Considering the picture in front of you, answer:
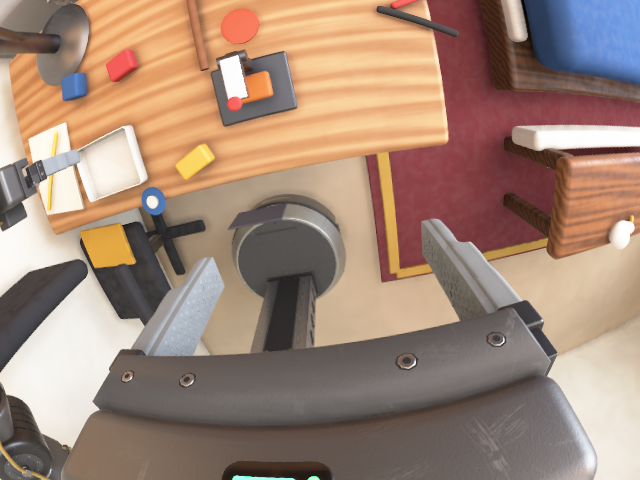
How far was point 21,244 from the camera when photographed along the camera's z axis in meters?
0.69

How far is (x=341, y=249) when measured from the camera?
1347 millimetres

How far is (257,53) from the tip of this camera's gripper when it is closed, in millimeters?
605

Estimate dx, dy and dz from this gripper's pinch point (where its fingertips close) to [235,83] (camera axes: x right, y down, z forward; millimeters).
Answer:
(-148, -285, 304)

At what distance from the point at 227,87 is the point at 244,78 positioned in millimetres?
35

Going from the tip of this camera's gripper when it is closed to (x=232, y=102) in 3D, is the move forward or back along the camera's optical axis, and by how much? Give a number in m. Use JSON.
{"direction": "forward", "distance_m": 0.292}

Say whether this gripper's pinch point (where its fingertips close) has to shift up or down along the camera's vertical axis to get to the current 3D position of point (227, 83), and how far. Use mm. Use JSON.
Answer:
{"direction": "up", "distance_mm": 287}

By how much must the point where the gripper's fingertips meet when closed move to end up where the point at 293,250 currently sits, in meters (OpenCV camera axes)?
(-0.116, 0.039, 1.155)

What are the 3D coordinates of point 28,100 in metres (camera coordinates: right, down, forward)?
(-0.960, -0.460, 0.546)

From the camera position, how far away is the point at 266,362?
6.3cm

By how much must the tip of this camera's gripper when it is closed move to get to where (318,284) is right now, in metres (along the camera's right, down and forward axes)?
(-0.005, 0.203, 1.235)

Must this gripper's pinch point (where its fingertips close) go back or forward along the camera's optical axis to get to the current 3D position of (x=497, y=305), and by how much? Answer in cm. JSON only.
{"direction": "back", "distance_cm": 7.5}

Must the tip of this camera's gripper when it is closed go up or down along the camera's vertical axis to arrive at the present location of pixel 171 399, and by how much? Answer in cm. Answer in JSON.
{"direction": "down", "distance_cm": 2.8}

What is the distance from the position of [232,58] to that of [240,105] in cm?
9.6

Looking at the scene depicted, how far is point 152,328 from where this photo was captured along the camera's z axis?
101 millimetres

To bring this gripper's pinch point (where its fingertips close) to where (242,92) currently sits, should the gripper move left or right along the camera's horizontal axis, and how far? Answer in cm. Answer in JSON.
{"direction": "left", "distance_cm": 13.5}

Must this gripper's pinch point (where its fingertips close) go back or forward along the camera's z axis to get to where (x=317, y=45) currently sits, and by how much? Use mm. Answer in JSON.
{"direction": "forward", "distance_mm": 400}

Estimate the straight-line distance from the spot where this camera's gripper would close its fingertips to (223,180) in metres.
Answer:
0.61

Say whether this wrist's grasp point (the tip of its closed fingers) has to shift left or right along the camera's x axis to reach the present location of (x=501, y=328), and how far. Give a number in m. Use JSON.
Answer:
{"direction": "right", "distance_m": 0.043}

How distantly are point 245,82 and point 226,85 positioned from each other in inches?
1.37
